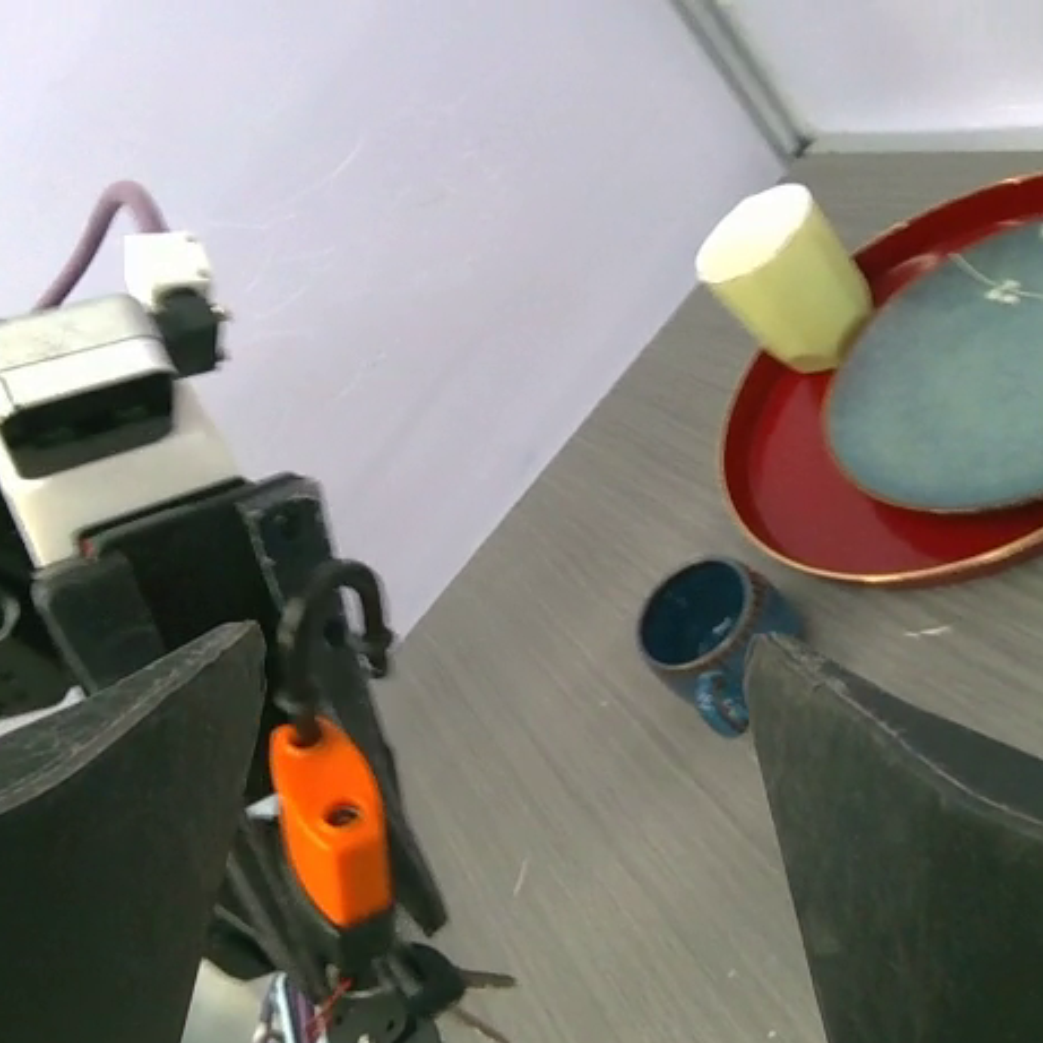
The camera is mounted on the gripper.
Which one's nearer, the red tray or the dark key?
dark key

How much length does the yellow cup have? Measure in inches.
4.7

What's the depth of the yellow cup in this frame? Measure in inches.
21.7

What's the camera depth reading for the orange padlock? Measure in inches.
7.5

